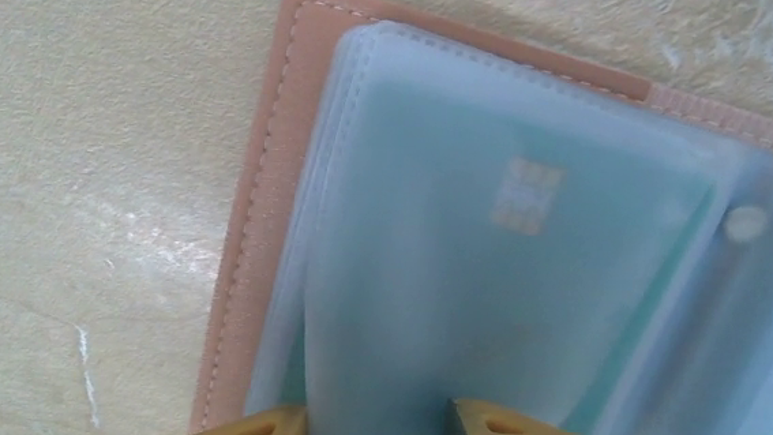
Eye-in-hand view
1. Give the coordinates of the teal credit card relative to where the fingertips meet when the gripper is closed, in millimeters, camera axes x forward, y right, z down.
(-13, 22, -40)
